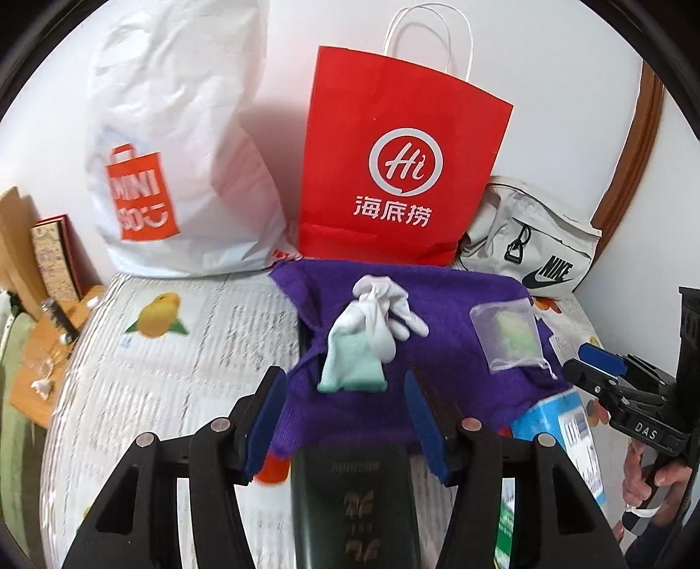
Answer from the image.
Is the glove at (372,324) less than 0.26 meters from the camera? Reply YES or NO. YES
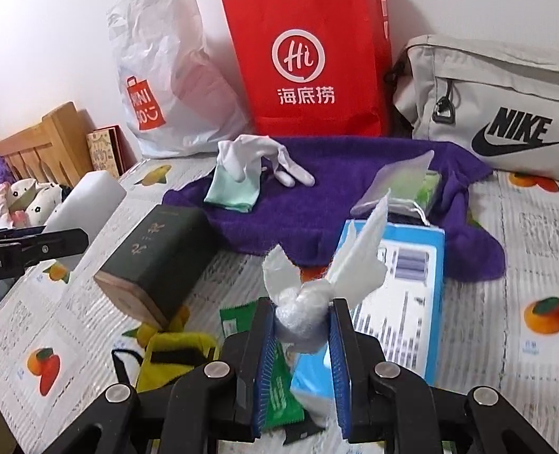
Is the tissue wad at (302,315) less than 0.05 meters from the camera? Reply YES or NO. NO
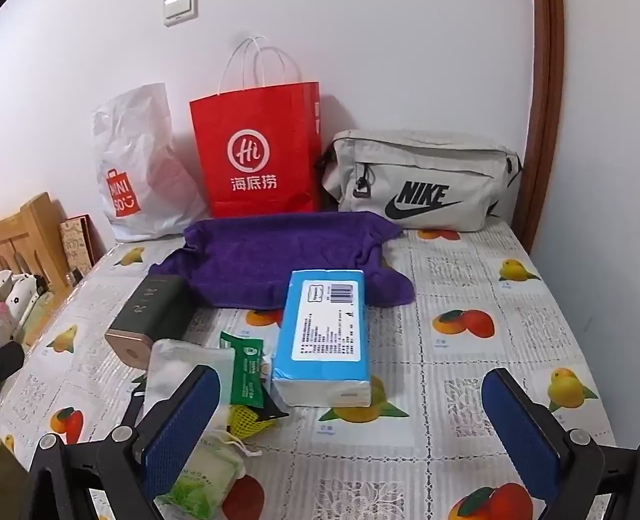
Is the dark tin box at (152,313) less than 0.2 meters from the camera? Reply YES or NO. NO
